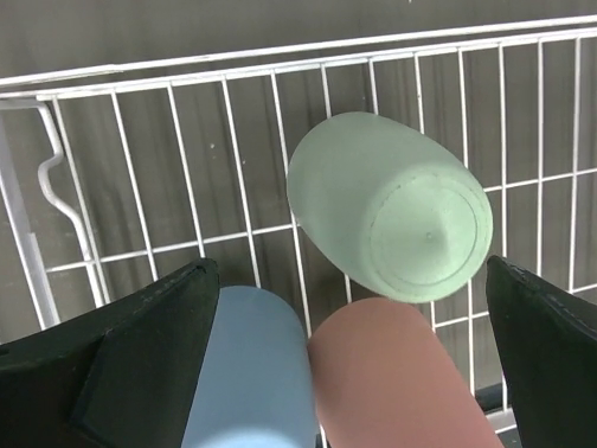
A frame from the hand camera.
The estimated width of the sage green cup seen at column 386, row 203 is 2.3 inches.
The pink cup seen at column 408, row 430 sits 7.2 inches from the camera.
